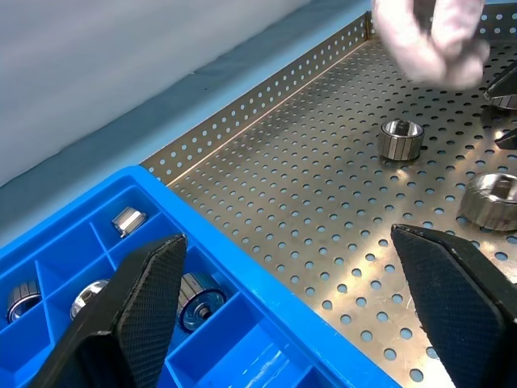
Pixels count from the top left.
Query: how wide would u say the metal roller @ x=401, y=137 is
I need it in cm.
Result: Approximately 3.8 centimeters
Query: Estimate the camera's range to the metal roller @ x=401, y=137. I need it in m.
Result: Approximately 0.285 meters
